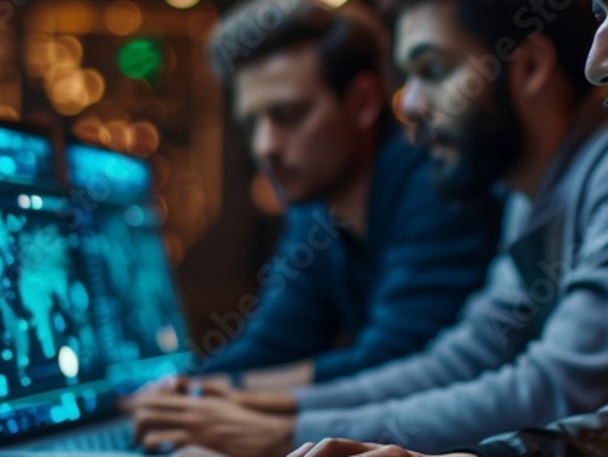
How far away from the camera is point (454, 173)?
82.8 inches

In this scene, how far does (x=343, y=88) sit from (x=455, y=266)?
625 millimetres

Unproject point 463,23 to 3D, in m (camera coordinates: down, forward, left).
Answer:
(-0.36, 1.99, -0.28)

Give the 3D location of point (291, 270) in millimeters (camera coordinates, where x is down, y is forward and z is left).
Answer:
(107, 2943, 30)

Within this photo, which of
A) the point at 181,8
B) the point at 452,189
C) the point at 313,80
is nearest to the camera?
the point at 452,189

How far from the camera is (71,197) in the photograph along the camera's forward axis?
1900 mm

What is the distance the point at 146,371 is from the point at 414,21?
2.67 feet

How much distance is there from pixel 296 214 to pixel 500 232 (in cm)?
80

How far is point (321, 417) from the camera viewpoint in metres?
1.56

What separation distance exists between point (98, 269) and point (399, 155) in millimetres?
892

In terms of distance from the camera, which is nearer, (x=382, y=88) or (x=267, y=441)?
(x=267, y=441)

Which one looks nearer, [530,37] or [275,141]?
[530,37]

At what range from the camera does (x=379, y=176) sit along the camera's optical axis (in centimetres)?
264

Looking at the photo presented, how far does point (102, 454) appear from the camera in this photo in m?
1.42

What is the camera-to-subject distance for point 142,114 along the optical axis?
289 inches

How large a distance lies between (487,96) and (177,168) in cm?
550

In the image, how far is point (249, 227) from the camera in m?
7.43

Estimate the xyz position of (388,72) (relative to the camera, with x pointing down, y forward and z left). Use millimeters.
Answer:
(-387, 2862, -211)

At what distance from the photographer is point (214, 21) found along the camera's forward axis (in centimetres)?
722

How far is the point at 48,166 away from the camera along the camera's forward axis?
183cm

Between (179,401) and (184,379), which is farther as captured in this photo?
(184,379)

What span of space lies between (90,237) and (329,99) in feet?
3.01

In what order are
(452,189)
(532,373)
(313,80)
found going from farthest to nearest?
1. (313,80)
2. (452,189)
3. (532,373)
